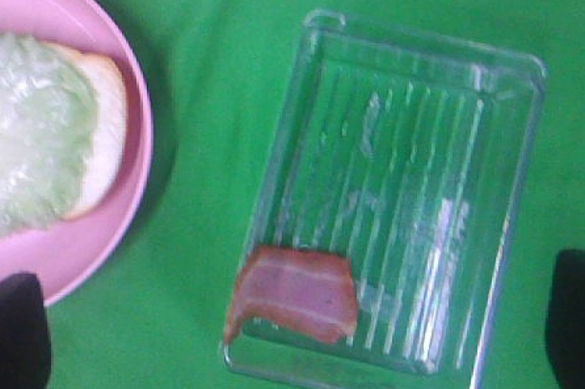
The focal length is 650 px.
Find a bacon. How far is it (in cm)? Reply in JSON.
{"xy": [302, 290], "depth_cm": 37.5}
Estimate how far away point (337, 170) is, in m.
0.39
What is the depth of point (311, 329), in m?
0.37
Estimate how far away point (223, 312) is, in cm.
37.9
